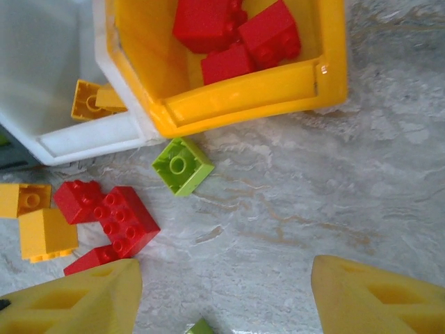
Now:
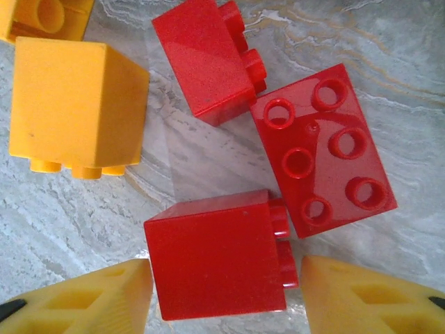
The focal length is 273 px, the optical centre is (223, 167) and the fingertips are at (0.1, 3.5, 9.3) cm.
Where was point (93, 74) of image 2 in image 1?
[41, 220]
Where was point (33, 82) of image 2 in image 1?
[25, 230]
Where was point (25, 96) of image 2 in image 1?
[23, 235]
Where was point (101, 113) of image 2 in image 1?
[45, 233]
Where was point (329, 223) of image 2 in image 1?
[127, 248]
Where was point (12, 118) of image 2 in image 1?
[21, 245]
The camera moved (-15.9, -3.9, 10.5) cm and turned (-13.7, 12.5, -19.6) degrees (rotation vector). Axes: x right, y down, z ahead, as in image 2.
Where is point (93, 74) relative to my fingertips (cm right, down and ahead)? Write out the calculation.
In image 1: (41, 220)
Lens distortion: small
Corrected for the turn = (41, 220) rotated by (13.7, -12.5, 19.6) degrees = (-61, 70)
Disparity in x = -61 − 93 = -154 px
Pixels from centre = -61 − 223 = -284 px
Depth = (focal length × move right − pixels from centre × move ahead) / disparity = (273 × (-15.9) − (-284) × 10.5) / (-154) = (-4340.7 − (-2982)) / (-154) = -1358.7 / (-154) = 8.8 cm
Right of the camera = (x − centre x) × depth / focal length = (93 − 223) × 8.8 / 273 = -4.2 cm
Down from the camera = (y − centre y) × depth / focal length = (74 − 167) × 8.8 / 273 = -3.0 cm
Offset = (right, down, depth) − fingertips = (-4.2, -3.0, 8.8) − (0.1, 3.5, 9.3) = (-4.3, -6.5, -0.5) cm
Would closing now pinch that exact spot? no
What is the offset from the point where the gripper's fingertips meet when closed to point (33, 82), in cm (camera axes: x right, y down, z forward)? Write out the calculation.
In image 1: (25, 230)
Lens distortion: too large to triangulate
Depth by eye ≈ 8.5 cm
Right of the camera = (x − centre x) × depth / focal length = (33 − 223) × 8.5 / 273 = -5.9 cm
Down from the camera = (y − centre y) × depth / focal length = (82 − 167) × 8.5 / 273 = -2.6 cm
Offset = (right, down, depth) − fingertips = (-5.9, -2.6, 8.5) − (0.1, 3.5, 9.3) = (-6.0, -6.1, -0.8) cm
Would closing now pinch that exact spot? no
